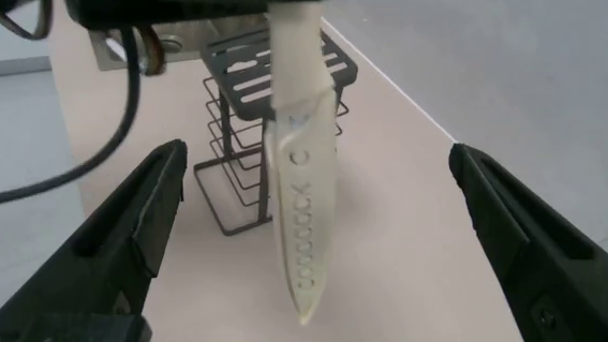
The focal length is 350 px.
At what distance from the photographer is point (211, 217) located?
464mm

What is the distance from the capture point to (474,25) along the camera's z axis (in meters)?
0.564

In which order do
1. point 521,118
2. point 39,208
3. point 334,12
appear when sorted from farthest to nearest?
point 39,208, point 334,12, point 521,118

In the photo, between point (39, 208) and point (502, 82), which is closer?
point (502, 82)

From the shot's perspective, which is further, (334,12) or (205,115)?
(334,12)

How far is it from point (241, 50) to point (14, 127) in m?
1.623

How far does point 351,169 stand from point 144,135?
0.333 m

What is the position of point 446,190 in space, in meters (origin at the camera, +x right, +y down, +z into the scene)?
(0.240, 0.032, 0.599)

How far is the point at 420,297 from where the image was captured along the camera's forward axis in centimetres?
45.2

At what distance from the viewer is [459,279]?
483mm

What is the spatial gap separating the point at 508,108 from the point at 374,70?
0.318m

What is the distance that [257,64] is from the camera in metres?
0.331

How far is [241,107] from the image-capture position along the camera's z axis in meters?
0.294

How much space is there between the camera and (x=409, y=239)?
0.511 m

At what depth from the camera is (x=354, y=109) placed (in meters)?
0.685

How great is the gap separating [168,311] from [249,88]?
25.2cm

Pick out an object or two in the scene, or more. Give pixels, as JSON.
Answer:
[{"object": "blade", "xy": [300, 216]}, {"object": "rack", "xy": [234, 70]}]

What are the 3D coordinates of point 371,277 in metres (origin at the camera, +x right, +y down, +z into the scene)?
(0.086, 0.136, 0.457)
